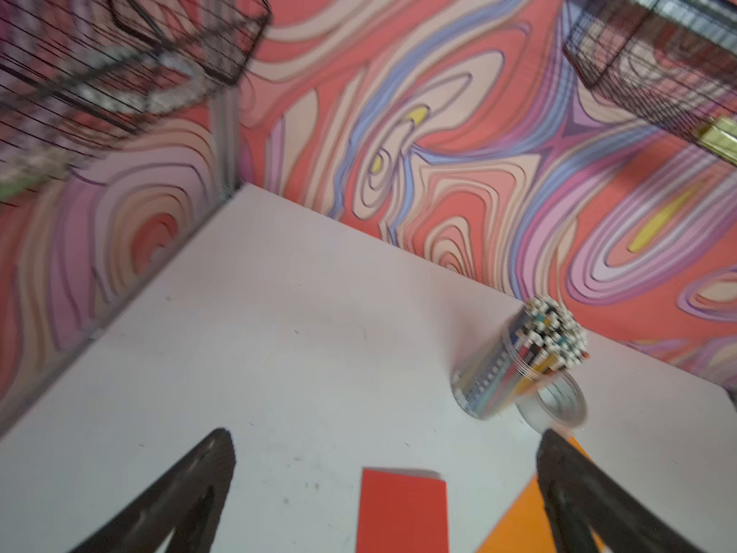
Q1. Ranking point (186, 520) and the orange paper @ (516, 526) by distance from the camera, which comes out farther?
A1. The orange paper @ (516, 526) sits farther back.

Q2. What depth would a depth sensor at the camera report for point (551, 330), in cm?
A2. It's 32.8 centimetres away.

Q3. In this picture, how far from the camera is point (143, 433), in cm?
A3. 33.7 centimetres or so.

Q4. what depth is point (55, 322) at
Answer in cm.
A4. Depth: 38.1 centimetres.

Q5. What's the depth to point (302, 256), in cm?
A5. Somewhere near 53.3 centimetres.

